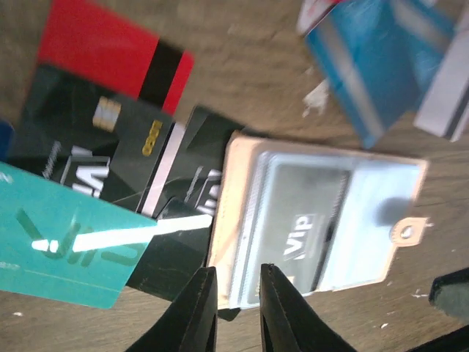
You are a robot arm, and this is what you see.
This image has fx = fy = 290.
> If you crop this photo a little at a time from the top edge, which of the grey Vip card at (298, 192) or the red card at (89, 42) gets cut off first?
the red card
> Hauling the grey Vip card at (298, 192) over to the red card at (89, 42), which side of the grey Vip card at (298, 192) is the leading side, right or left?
left
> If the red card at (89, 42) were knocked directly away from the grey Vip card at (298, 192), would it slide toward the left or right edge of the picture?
left
